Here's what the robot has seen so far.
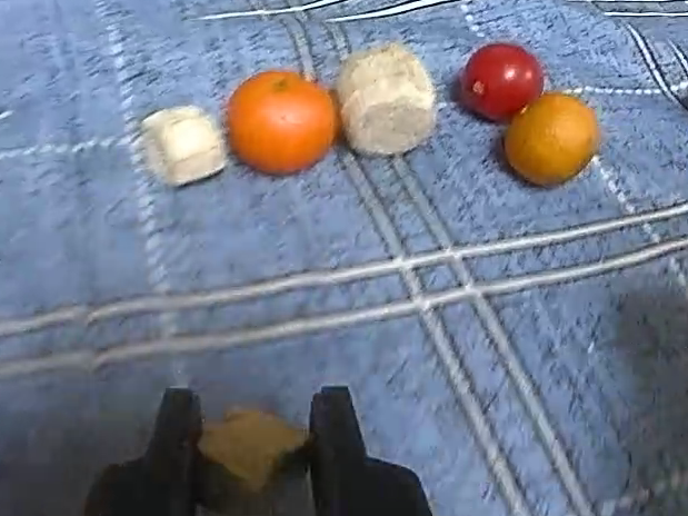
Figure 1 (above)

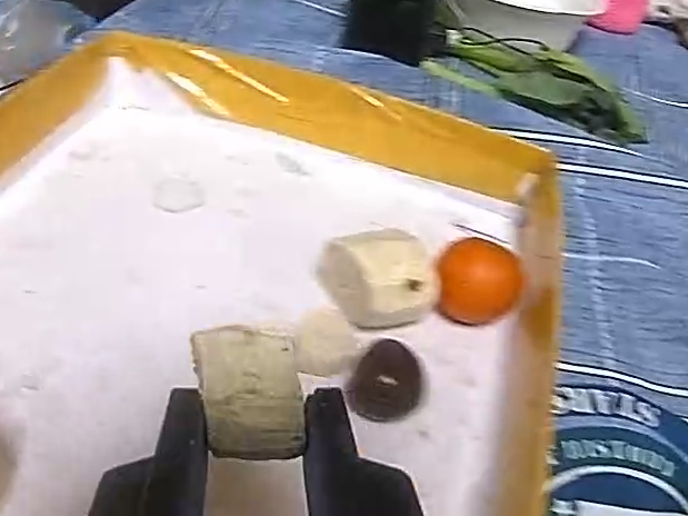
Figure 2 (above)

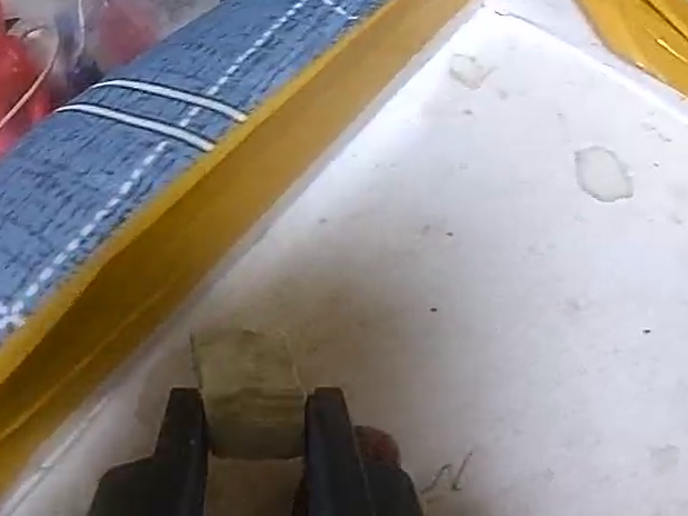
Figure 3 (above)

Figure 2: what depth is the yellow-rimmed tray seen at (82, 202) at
11.5 inches
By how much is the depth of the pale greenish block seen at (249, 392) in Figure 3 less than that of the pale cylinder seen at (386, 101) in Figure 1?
3.9 inches
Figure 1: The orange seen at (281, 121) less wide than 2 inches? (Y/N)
Y
